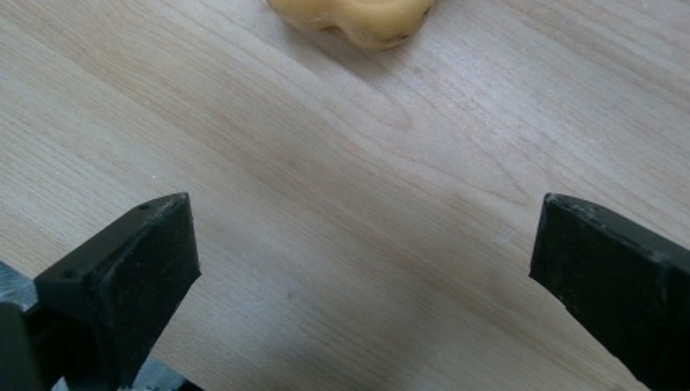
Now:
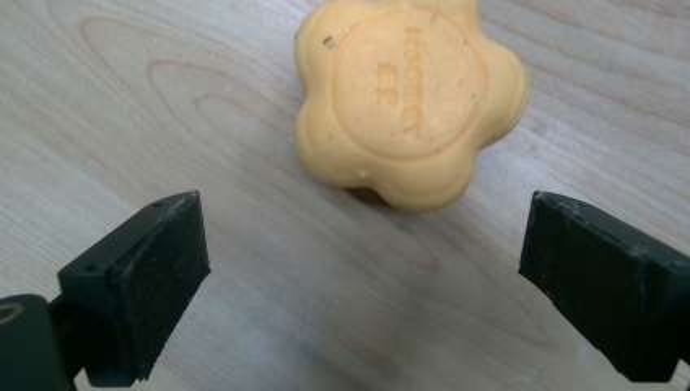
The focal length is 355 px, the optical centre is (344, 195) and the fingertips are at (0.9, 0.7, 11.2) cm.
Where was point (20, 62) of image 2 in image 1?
out of view
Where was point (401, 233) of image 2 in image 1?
[373, 91]
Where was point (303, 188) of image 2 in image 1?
[270, 47]
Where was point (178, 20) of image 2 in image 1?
out of view
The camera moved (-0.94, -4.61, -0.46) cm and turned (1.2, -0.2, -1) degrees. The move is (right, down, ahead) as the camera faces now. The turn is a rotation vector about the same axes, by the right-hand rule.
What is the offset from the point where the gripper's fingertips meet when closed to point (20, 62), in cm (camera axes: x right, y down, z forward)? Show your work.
In image 1: out of view, so can't triangulate
Depth by eye ≈ 13.1 cm
Right of the camera = (x − centre x) × depth ÷ focal length = (20 − 344) × 13.1 ÷ 355 = -12.0 cm
Down from the camera = (y − centre y) × depth ÷ focal length = (62 − 195) × 13.1 ÷ 355 = -4.9 cm
Offset = (right, down, depth) − fingertips = (-12.0, -4.9, 13.1) − (0.9, 0.7, 11.2) = (-12.9, -5.6, 1.9) cm
Between the fingers? no
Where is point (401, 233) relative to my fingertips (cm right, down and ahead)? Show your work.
In image 1: (373, 91)
Lens distortion: small
Corrected for the turn = (373, 91) rotated by (-1.2, 0.2, 1) degrees = (376, 100)
Shift in y = 100 − 233 = -133 px
Pixels from centre = 100 − 195 = -95 px
Depth = (focal length × move down − pixels from centre × move ahead) ÷ shift = (355 × (-4.61) − (-95) × (-0.46)) ÷ (-133) = (-1636.55 − 43.7) ÷ (-133) = -1680.25 ÷ (-133) = 12.6 cm
Right of the camera = (x − centre x) × depth ÷ focal length = (401 − 344) × 12.6 ÷ 355 = 2.0 cm
Down from the camera = (y − centre y) × depth ÷ focal length = (233 − 195) × 12.6 ÷ 355 = 1.3 cm
Offset = (right, down, depth) − fingertips = (2.0, 1.3, 12.6) − (0.9, 0.7, 11.2) = (1.1, 0.6, 1.4) cm
Between the fingers? maybe
